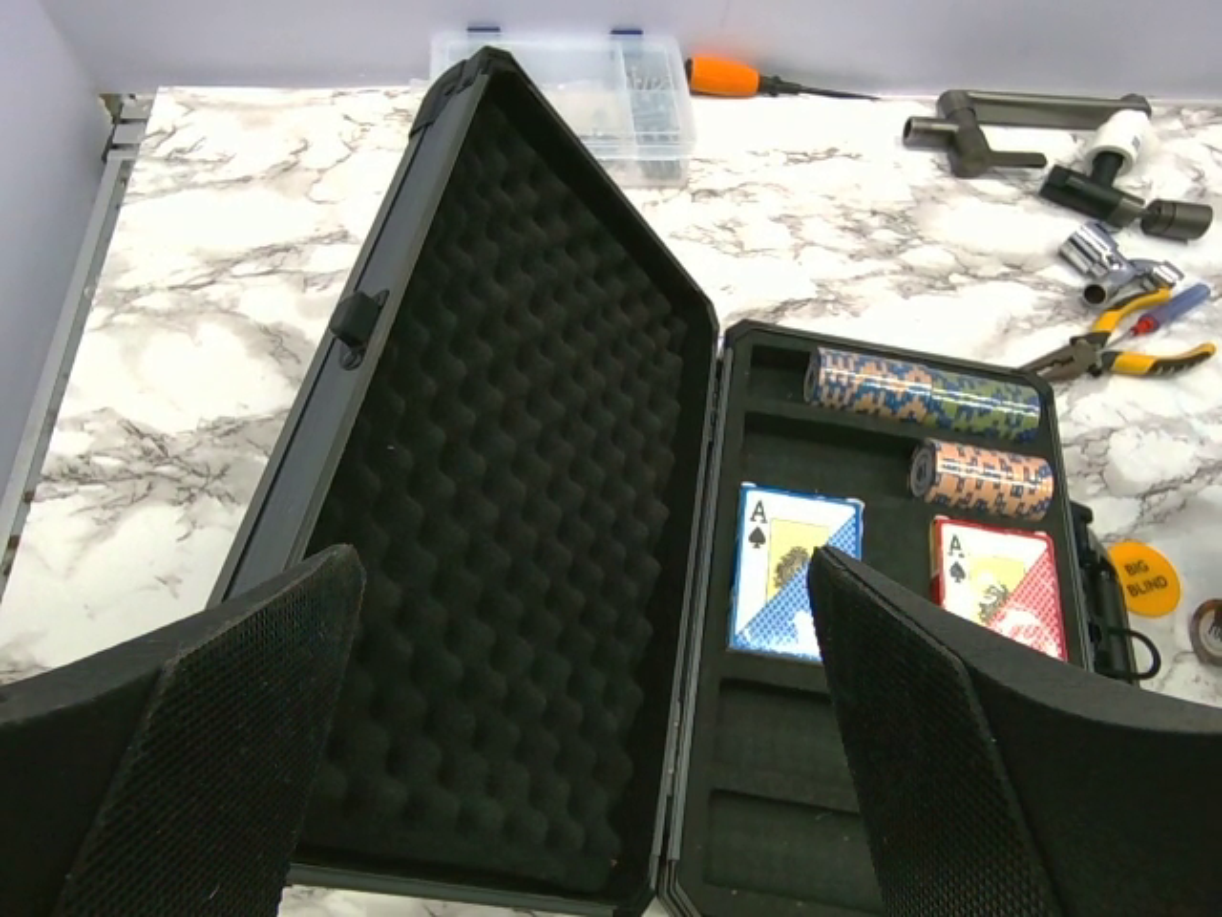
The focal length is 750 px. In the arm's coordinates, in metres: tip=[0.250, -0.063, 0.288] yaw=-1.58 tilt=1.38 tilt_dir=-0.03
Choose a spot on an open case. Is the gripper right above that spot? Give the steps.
Open case: at (501, 459)
Spot straight below the gripper: (566, 739)
Gap right in the picture ≈ -0.032 m
Gap up in the picture ≈ 0.105 m
Picture right, in the arm's axes = (cos(yaw), sin(yaw)) = (cos(-1.58), sin(-1.58)) = (-0.009, -1.000)
Picture up, in the arm's axes = (-sin(yaw), cos(yaw)) = (1.000, -0.009)
Move = gap right × picture right + gap up × picture up = -0.032 × (-0.009, -1.000) + 0.105 × (1.000, -0.009) = (0.105, 0.031) m
New position = tip + move = (0.250, -0.063) + (0.105, 0.031) = (0.355, -0.032) m
Distance to move = √(0.105² + 0.031²) = 0.109 m
Lined up (within 0.02 m)? 0.109 ≥ 0.02, so no
